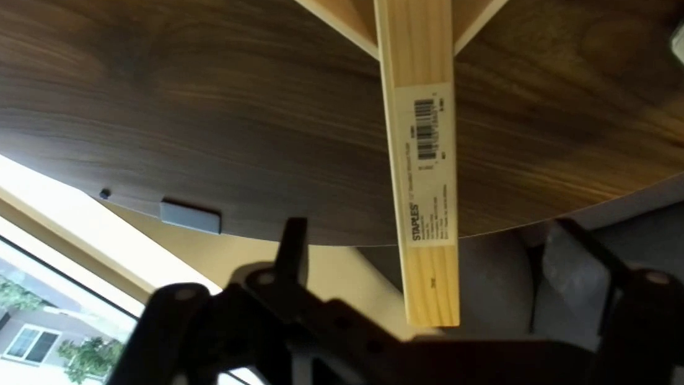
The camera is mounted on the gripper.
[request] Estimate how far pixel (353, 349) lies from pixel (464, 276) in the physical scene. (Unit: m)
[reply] 1.069
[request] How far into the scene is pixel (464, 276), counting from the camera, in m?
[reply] 1.098
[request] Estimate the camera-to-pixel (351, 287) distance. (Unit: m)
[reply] 1.078
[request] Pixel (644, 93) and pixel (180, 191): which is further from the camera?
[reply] pixel (180, 191)
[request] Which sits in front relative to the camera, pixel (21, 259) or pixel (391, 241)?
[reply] pixel (391, 241)
